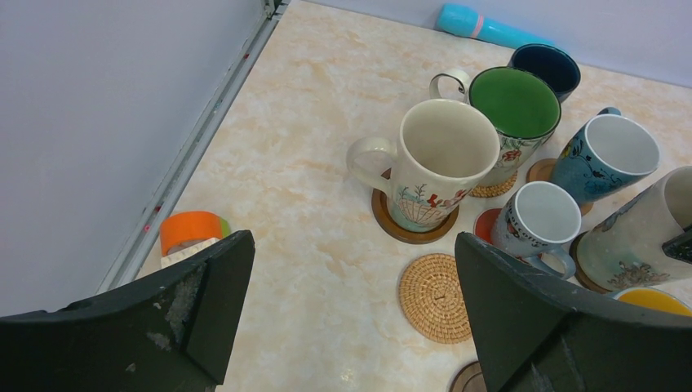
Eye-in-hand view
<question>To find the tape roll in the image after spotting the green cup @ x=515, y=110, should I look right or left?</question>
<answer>left</answer>
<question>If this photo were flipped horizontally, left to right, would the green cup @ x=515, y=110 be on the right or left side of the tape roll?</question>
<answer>left</answer>
